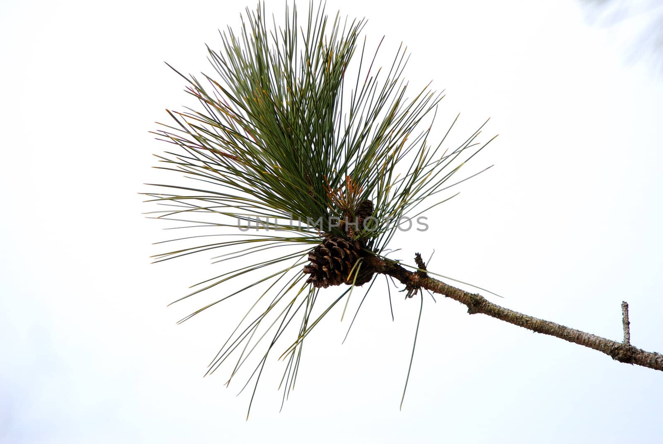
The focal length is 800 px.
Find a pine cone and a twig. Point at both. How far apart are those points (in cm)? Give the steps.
Pine cone: at (335, 263), depth ≈ 71.4 cm
Twig: at (626, 323), depth ≈ 67.4 cm
Offset in the image plane ≈ 24.9 cm
Depth offset = 71.4 - 67.4 = 4.0 cm
Distance = sqrt(offset in the image plane^2 + depth offset^2) = sqrt(24.9^2 + 4.0^2) = 25.2 cm
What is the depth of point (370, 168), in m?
0.757
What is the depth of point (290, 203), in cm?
74.1
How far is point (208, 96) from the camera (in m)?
0.737
